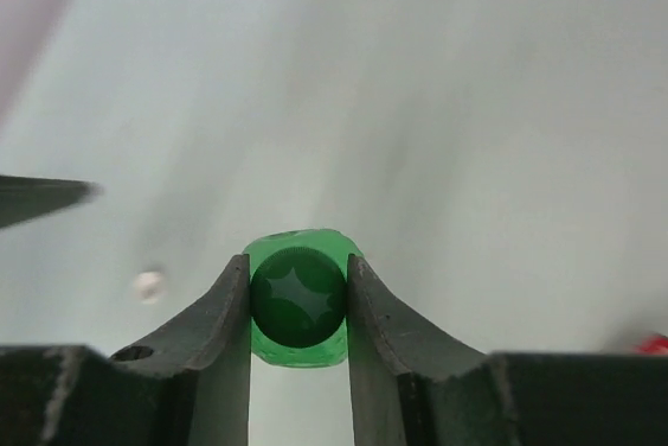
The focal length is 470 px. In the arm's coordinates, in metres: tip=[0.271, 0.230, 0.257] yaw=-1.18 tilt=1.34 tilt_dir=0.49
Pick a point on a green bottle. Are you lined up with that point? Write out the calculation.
Green bottle: at (299, 268)
Where the gripper would land if lowered straight down: (302, 267)
Offset right in the image ~ 0.005 m
Offset up in the image ~ -0.005 m
Image right, in the arm's axes = (cos(yaw), sin(yaw)) = (cos(-1.18), sin(-1.18)) = (0.381, -0.925)
Image up, in the arm's axes = (-sin(yaw), cos(yaw)) = (0.925, 0.381)
Move = offset right * image right + offset up * image up = 0.005 * (0.381, -0.925) + (-0.005) * (0.925, 0.381) = (-0.003, -0.007) m
New position = tip + move = (0.271, 0.230) + (-0.003, -0.007) = (0.268, 0.223) m
Distance to move = sqrt((-0.003)**2 + (-0.007)**2) = 0.008 m
Lined up (within 0.02 m)? 0.008 < 0.02, so yes
